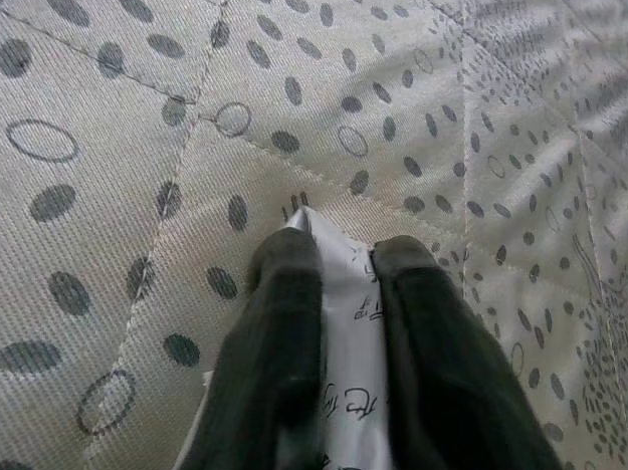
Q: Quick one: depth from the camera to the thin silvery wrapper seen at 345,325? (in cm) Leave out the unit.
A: 8.6
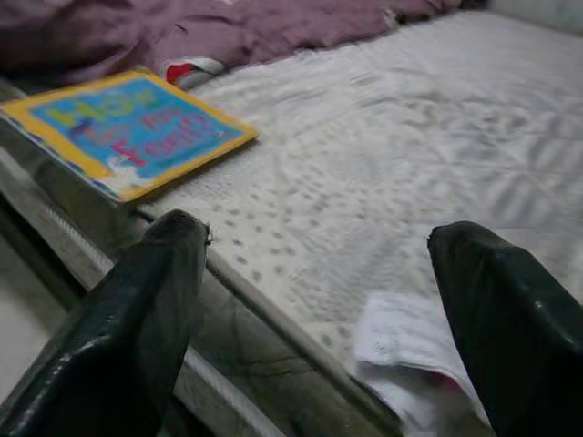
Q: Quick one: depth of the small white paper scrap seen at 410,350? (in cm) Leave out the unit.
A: 18.8
